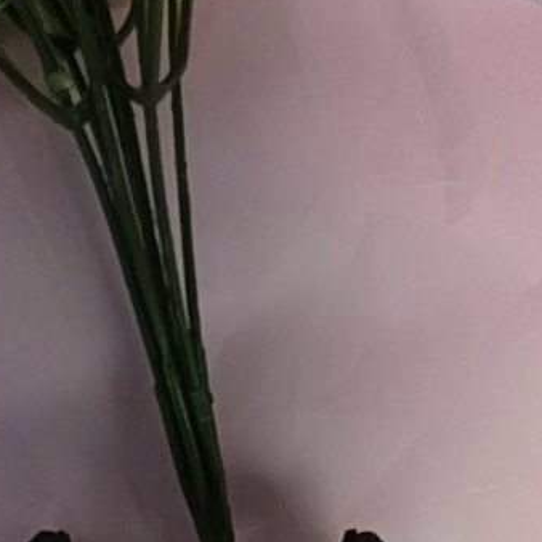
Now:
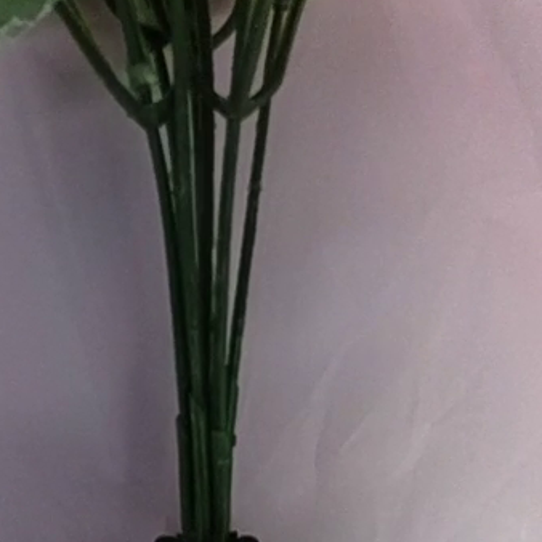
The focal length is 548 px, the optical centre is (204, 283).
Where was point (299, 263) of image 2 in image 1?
[246, 243]
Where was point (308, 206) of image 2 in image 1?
[255, 190]
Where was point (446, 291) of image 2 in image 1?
[387, 267]
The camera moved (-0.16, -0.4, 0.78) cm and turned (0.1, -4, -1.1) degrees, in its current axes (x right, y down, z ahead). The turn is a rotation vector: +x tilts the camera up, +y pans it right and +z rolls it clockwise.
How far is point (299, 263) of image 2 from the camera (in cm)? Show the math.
Match in image 1: (246, 243)
Lens distortion: small
Corrected for the turn = (246, 243) rotated by (-0.1, 4, 1.1) degrees = (286, 245)
Parallax in y = 245 − 263 = -18 px
Pixels from centre = 245 − 283 = -38 px
Depth = (focal length × move down − pixels from centre × move ahead) / parallax = (548 × (-0.4) − (-38) × 0.78) / (-18) = (-219.2 − (-29.64)) / (-18) = -189.56 / (-18) = 10.5 cm
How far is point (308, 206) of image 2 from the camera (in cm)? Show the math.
Match in image 1: (255, 190)
Lens distortion: small
Corrected for the turn = (255, 190) rotated by (-0.1, 4, 1.1) degrees = (296, 192)
Parallax in y = 192 − 206 = -14 px
Pixels from centre = 192 − 283 = -91 px
Depth = (focal length × move down − pixels from centre × move ahead) / parallax = (548 × (-0.4) − (-91) × 0.78) / (-14) = (-219.2 − (-70.98)) / (-14) = -148.22 / (-14) = 10.6 cm
